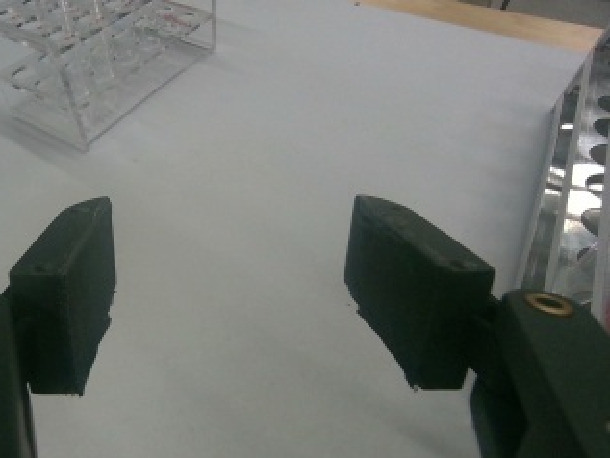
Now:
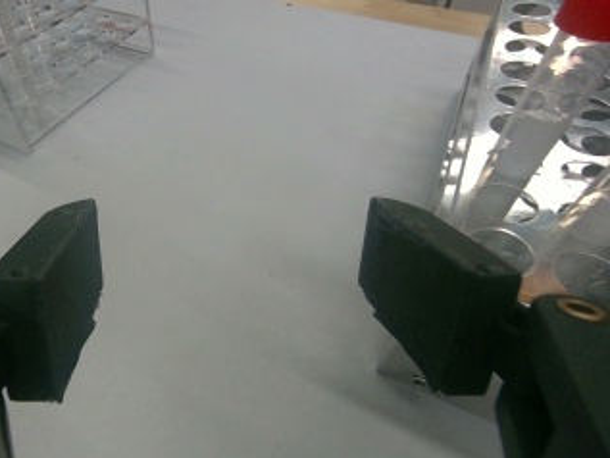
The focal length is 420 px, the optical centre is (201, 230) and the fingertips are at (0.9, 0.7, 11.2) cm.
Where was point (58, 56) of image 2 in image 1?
[118, 49]
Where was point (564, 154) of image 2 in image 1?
out of view
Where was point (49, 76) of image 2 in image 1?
[110, 70]
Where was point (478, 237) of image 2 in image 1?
out of view
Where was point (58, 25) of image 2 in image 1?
[125, 18]
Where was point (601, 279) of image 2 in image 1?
out of view
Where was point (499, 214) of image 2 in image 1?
out of view
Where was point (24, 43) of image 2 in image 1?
[90, 35]
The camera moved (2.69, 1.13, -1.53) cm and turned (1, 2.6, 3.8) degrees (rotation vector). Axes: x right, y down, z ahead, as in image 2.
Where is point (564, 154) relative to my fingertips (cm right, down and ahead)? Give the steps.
Same point in image 1: out of view, so can't triangulate
Depth by eye ≈ 15.4 cm
Right of the camera ≈ 13.5 cm
Down from the camera ≈ -2.8 cm
Offset = (right, down, depth) − fingertips = (13.5, -2.8, 15.4) − (0.9, 0.7, 11.2) = (12.6, -3.5, 4.2) cm
Is that point where the fingertips would close? no
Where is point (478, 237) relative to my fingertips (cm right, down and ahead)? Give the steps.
Same point in image 1: out of view, so can't triangulate
Depth by eye ≈ 13.4 cm
Right of the camera = (x − centre x) × depth / focal length = (478 − 201) × 13.4 / 420 = 8.8 cm
Down from the camera = (y − centre y) × depth / focal length = (237 − 230) × 13.4 / 420 = 0.2 cm
Offset = (right, down, depth) − fingertips = (8.8, 0.2, 13.4) − (0.9, 0.7, 11.2) = (7.9, -0.5, 2.2) cm
Is that point where the fingertips would close? no
